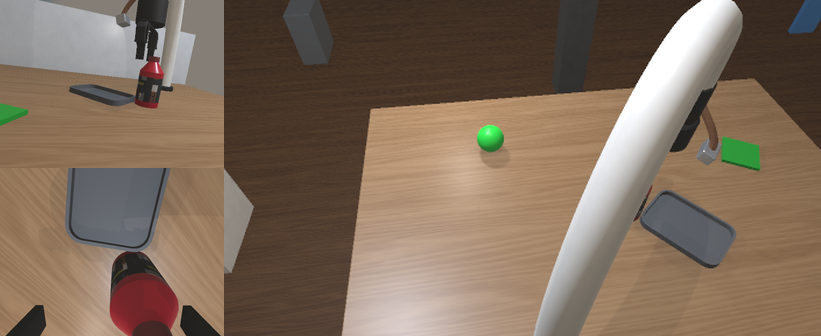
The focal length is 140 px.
Looking at the bottle at (141, 297) and pixel (168, 197), the one further back is pixel (168, 197).
From the look of it, the tray at (114, 206) is 19.2 cm from the camera.
The range from the camera to pixel (186, 209) is 19.4 cm.
Along the camera's viewing axis, pixel (122, 212) is 19.4 cm out.
